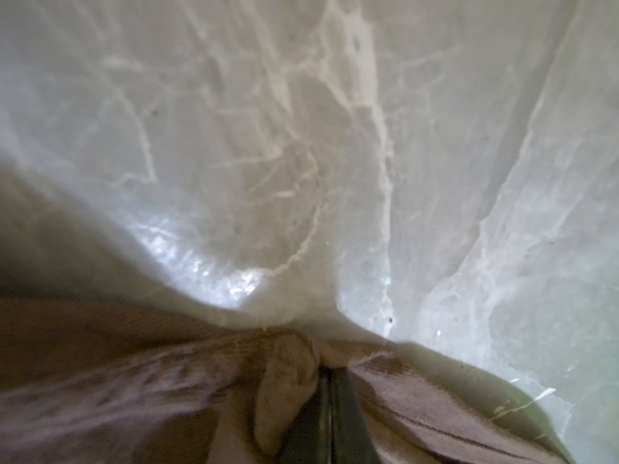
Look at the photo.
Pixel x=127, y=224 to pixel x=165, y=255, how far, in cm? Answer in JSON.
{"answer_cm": 1}
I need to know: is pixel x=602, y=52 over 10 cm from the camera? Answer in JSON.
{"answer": false}
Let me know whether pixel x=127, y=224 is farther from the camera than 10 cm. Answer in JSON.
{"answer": false}
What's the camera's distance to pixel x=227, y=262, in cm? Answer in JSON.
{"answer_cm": 7}
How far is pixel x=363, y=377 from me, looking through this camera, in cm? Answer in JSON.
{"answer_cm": 9}
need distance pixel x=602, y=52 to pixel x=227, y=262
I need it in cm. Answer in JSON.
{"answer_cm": 10}
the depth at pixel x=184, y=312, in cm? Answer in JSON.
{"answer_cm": 8}
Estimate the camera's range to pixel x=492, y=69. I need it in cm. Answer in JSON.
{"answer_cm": 5}
